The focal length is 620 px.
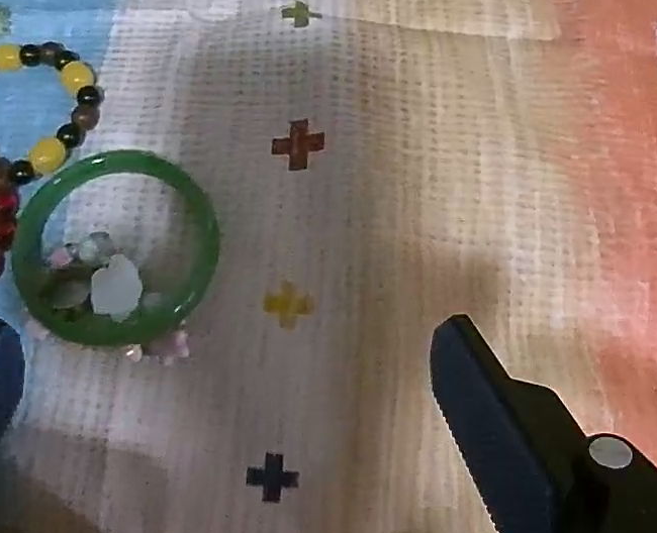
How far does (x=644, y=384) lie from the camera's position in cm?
20.6

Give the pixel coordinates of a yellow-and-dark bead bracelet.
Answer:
(0, 63)

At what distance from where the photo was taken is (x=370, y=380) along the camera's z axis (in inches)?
7.83

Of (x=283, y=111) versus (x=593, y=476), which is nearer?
(x=593, y=476)

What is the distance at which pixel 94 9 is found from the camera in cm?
24.0

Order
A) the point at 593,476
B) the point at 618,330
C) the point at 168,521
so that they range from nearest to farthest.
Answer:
the point at 593,476, the point at 168,521, the point at 618,330

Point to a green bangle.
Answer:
(202, 240)

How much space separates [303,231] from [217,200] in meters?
0.033

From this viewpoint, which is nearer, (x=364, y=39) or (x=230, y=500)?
(x=230, y=500)

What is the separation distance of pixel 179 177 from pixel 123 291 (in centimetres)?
4.7

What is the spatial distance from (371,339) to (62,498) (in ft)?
0.377

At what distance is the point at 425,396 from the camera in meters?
0.199

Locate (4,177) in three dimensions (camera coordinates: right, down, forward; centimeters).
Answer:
(-11.8, -3.1, 20.5)

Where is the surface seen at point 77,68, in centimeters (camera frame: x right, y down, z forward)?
(-10.0, -7.8, 22.5)

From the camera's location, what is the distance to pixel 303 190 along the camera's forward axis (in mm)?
217

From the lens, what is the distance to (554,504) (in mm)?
77

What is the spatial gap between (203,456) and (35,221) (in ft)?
0.336

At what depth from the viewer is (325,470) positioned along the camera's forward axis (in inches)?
7.43

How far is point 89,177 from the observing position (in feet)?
0.705
